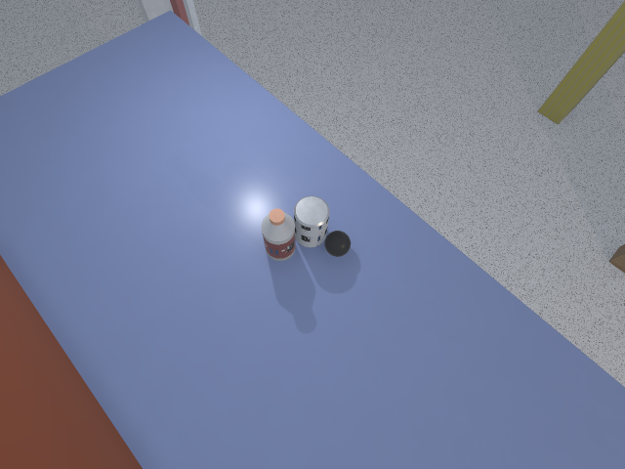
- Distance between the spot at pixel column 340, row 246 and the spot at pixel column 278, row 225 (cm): 15
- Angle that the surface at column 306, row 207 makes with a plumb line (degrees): 90
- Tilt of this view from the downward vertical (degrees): 26
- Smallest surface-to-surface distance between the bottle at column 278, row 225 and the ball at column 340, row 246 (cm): 6
